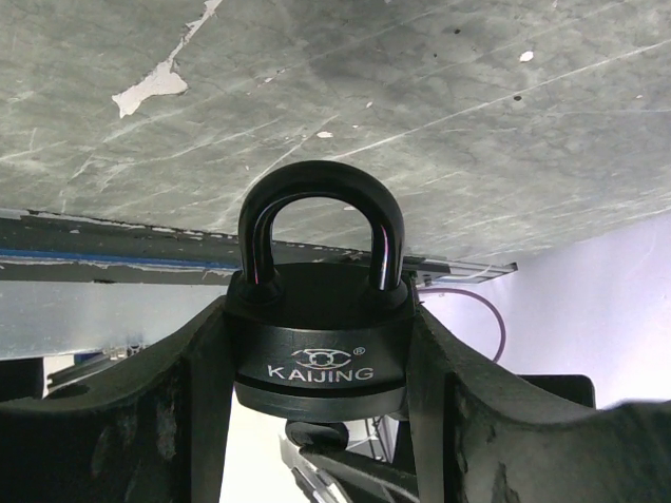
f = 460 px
which of the point at <55, 30> and the point at <104, 77> does the camera see from farther away
the point at <104, 77>
Checking: how far is the point at <100, 309> from my camera right now? Roughly is fine.
47 cm
Which is the more faraway one, the point at <206, 383> or the point at <22, 409>?
the point at <206, 383>
Does the point at <607, 134> or the point at <247, 157> sit farther from the camera?
the point at <607, 134>
How far is the point at <100, 309> from the point at <22, 409>? Roughly is fine.
47 cm
